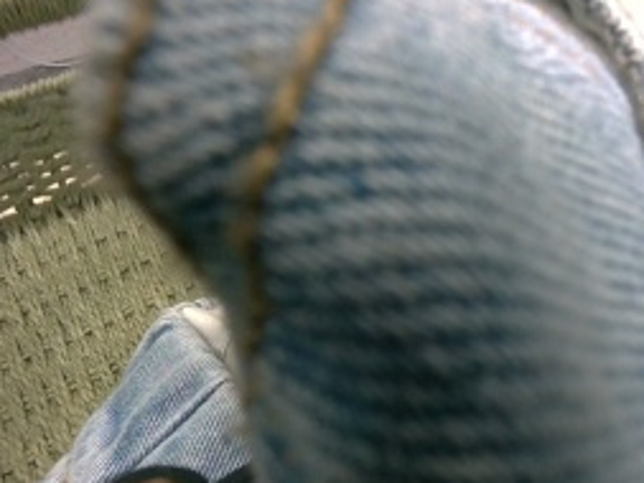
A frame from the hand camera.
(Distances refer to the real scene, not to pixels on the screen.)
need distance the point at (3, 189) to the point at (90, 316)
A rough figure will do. 80 mm
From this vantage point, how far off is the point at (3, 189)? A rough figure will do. 309 mm
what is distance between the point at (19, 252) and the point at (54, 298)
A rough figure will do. 35 mm
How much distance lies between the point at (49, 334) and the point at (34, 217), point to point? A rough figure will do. 70 mm
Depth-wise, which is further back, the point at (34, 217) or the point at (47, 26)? The point at (34, 217)
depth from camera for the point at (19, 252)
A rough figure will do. 314 mm
